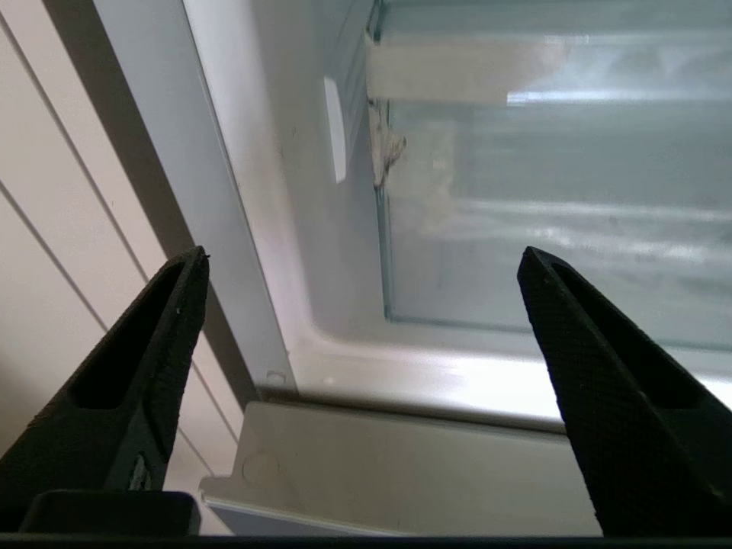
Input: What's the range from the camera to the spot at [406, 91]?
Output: About 18cm from the camera.
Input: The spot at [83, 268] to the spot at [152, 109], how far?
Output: It's about 15cm.
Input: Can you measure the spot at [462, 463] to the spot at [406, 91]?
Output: roughly 19cm
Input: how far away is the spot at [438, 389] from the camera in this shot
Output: Approximately 27cm.
